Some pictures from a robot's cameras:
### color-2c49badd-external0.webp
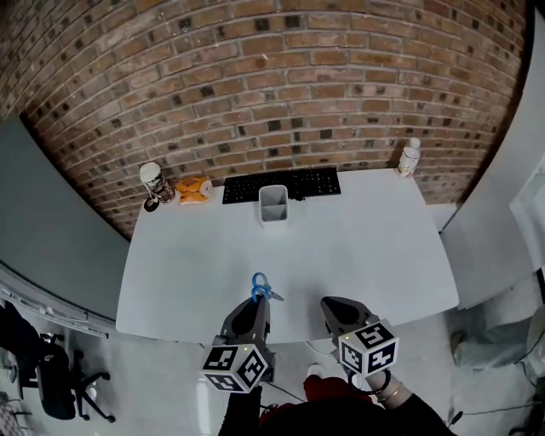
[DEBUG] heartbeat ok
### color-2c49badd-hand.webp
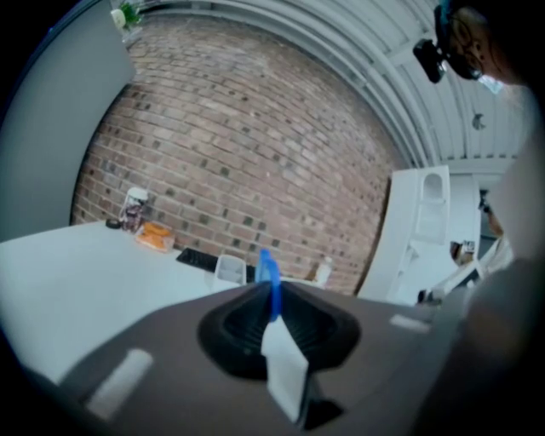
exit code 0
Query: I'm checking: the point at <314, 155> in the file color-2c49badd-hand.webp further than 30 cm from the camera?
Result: yes
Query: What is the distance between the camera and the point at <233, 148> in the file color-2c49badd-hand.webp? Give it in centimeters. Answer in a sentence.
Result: From where the picture was taken, the point at <233, 148> in the file color-2c49badd-hand.webp is about 53.9 cm away.
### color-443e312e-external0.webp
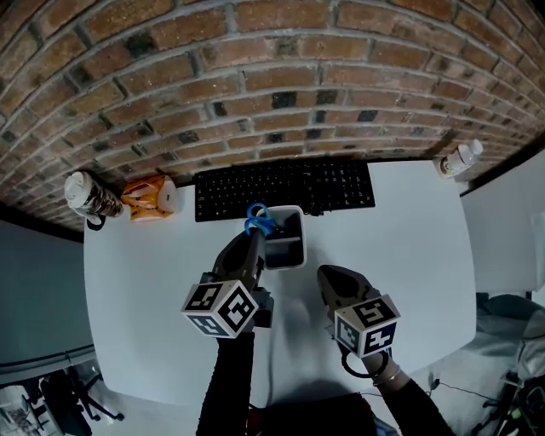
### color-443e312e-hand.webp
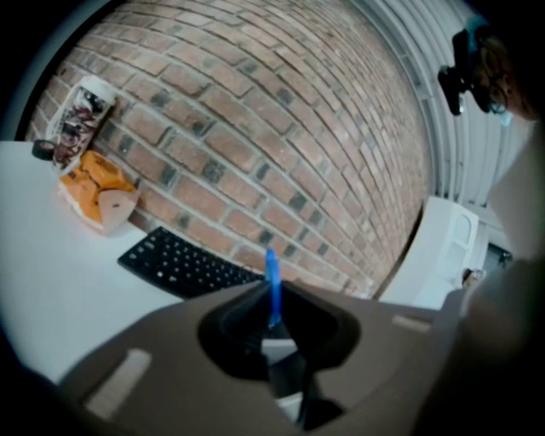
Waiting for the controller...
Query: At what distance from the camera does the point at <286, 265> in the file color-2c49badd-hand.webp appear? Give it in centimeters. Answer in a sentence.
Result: The point at <286, 265> in the file color-2c49badd-hand.webp sits 69.5 cm from the camera.
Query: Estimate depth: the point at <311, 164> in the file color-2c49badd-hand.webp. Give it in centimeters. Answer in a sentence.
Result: The camera's distance to the point at <311, 164> in the file color-2c49badd-hand.webp comes out to 69.0 cm.
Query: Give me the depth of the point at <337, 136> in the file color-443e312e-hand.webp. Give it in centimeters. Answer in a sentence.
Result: The camera is separated from the point at <337, 136> in the file color-443e312e-hand.webp by 29.5 cm.
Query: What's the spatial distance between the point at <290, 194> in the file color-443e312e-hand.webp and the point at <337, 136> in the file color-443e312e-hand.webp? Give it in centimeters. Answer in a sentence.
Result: Measured in 3D, the distance from the point at <290, 194> in the file color-443e312e-hand.webp to the point at <337, 136> in the file color-443e312e-hand.webp is 21.8 cm.
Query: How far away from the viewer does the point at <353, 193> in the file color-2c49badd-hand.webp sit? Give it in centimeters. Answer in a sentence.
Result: The photo places the point at <353, 193> in the file color-2c49badd-hand.webp at a depth of 83.8 cm.
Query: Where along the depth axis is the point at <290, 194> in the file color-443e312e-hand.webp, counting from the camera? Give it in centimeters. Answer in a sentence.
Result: The camera depth at the point at <290, 194> in the file color-443e312e-hand.webp is 29.1 cm.
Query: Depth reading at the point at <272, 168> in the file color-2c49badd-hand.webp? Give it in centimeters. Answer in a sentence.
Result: The depth of the point at <272, 168> in the file color-2c49badd-hand.webp is 61.3 cm.
